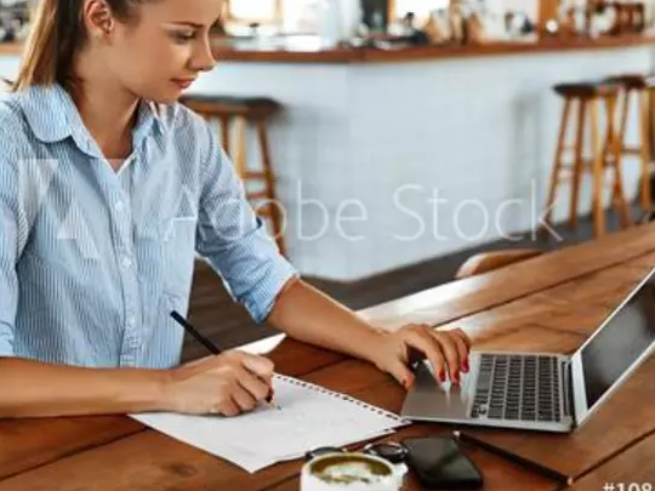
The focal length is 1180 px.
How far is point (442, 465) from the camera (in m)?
1.194
